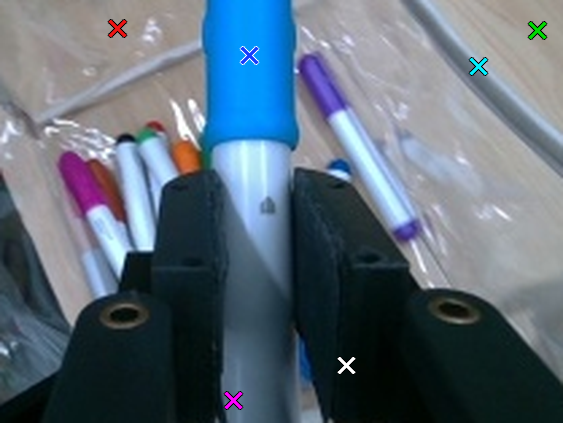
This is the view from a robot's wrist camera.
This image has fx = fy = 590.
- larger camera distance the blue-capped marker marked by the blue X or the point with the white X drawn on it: the blue-capped marker marked by the blue X
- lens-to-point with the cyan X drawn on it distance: 0.169 m
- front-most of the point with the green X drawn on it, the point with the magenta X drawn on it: the point with the magenta X drawn on it
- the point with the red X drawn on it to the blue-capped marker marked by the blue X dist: 0.330 m
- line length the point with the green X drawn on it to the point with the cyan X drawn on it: 0.291 m
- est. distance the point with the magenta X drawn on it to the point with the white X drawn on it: 0.021 m
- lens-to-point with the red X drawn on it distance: 0.392 m
